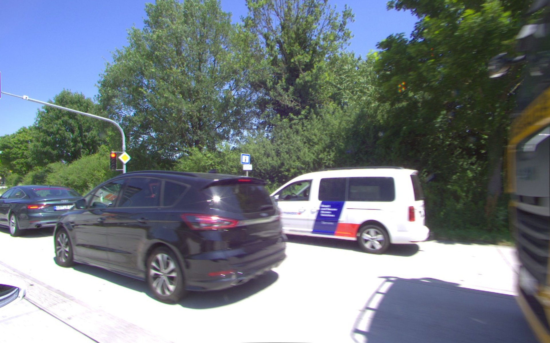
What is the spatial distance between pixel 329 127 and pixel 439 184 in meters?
5.76

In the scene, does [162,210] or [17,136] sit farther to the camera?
[17,136]

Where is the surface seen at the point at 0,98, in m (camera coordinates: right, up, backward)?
(-13.56, 3.71, -13.87)

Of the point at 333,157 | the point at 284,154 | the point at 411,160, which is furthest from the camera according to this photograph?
the point at 284,154

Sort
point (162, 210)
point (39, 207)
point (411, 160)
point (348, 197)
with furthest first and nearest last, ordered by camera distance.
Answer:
point (411, 160) → point (39, 207) → point (348, 197) → point (162, 210)

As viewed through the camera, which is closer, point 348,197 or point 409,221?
point 409,221

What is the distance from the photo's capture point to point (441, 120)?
31.8 ft

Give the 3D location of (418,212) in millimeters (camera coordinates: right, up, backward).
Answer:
(2975, -718, -5834)

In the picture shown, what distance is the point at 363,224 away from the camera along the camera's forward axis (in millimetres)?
6360

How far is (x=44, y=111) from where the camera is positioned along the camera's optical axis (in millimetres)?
36921

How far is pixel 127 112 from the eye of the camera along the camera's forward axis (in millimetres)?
22262

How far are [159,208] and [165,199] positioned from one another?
0.57ft

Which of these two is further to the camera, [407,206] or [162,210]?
[407,206]

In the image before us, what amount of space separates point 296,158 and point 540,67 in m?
12.6

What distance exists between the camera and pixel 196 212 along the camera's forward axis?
337 centimetres

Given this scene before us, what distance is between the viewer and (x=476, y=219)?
919cm

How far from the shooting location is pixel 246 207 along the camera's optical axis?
3.82 metres

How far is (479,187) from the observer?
446 inches

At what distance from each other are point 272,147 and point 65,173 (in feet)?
81.7

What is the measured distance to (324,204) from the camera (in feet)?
21.8

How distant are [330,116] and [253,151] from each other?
19.0 feet

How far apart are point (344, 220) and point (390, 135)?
8.00 m

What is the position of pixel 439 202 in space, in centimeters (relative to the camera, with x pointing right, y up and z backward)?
(591, -89, -1014)
